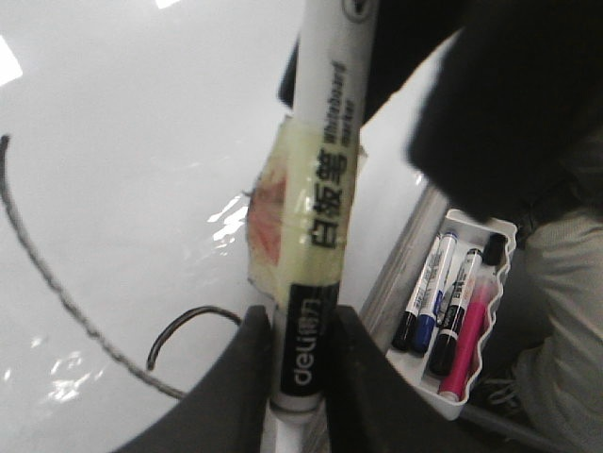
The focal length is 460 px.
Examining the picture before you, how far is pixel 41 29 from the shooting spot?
0.18 meters

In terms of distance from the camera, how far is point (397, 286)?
0.24 metres

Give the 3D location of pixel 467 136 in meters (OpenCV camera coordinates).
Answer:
(0.030, -0.013, 0.084)

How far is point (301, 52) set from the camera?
0.287ft

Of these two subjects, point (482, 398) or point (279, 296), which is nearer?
point (279, 296)

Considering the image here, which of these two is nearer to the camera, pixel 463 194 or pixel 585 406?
pixel 463 194

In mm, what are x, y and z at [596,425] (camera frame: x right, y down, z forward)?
(509, 375, 806)

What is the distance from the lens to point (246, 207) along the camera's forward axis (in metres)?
0.21

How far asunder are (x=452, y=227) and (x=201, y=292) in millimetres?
377

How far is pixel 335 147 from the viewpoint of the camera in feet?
0.29

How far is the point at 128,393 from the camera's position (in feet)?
0.51

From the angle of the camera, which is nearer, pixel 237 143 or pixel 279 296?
pixel 279 296

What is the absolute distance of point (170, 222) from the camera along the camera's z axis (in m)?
0.18

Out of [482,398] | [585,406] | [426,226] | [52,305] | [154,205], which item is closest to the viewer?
[52,305]

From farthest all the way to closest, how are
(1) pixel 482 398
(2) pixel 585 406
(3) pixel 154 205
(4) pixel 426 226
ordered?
(1) pixel 482 398 > (2) pixel 585 406 > (4) pixel 426 226 > (3) pixel 154 205

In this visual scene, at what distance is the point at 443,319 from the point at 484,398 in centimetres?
86.0

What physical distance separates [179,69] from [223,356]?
0.537 ft

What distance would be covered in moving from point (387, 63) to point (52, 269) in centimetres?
12.5

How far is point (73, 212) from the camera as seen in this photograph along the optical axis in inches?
6.51

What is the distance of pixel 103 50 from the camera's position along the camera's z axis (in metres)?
0.20

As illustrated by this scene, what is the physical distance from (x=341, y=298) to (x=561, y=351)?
75.9 centimetres

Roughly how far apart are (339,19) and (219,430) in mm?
70

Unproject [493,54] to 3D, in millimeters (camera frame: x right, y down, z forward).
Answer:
(31, -24, 75)
